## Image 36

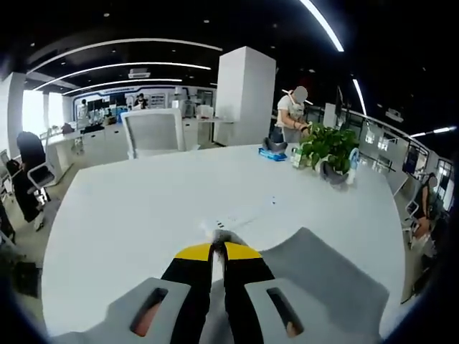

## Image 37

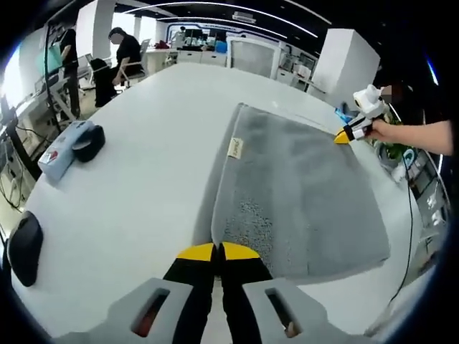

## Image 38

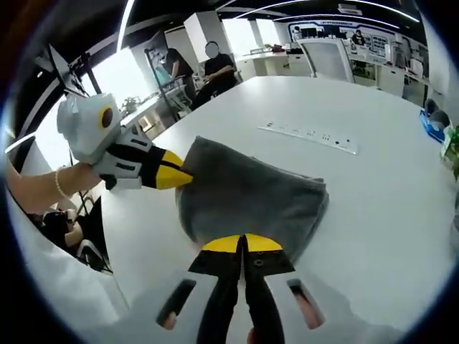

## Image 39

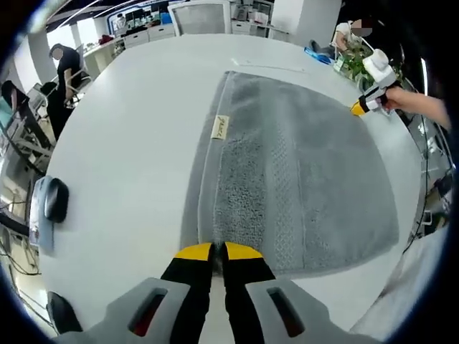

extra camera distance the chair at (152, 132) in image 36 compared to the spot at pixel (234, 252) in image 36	84 cm.
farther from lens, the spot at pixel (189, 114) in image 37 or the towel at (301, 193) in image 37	The spot at pixel (189, 114) in image 37.
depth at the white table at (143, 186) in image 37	15 cm.
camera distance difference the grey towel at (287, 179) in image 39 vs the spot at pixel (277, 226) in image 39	2 cm.
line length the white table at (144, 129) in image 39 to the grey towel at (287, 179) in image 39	19 cm.
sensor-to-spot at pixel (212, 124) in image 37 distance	26 cm.
